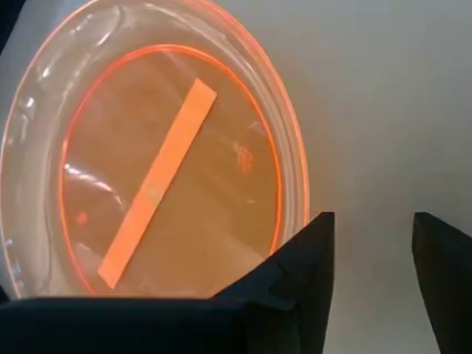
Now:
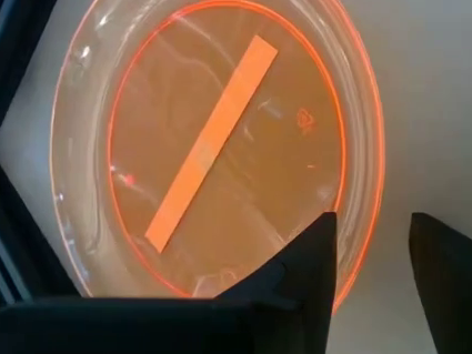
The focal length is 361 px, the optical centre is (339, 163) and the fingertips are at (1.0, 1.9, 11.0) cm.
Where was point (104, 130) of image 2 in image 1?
[54, 175]
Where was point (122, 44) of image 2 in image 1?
[66, 95]
